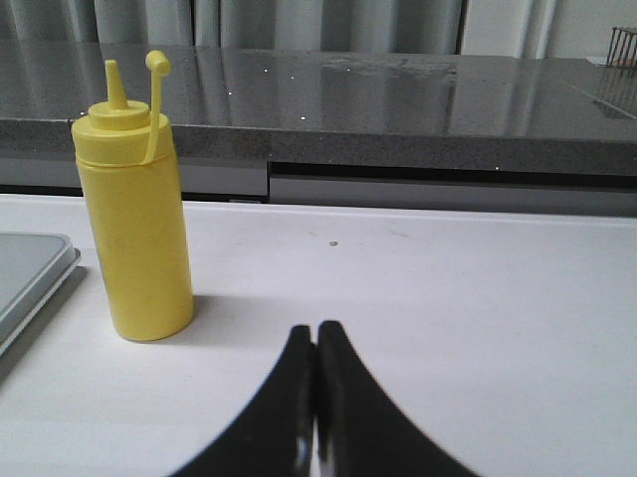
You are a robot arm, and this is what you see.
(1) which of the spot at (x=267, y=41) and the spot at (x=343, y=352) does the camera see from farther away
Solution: the spot at (x=267, y=41)
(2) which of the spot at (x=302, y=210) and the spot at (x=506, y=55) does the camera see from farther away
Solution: the spot at (x=506, y=55)
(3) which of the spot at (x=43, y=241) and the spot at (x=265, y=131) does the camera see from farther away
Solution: the spot at (x=265, y=131)
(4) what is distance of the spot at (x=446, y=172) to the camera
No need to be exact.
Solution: about 23 in
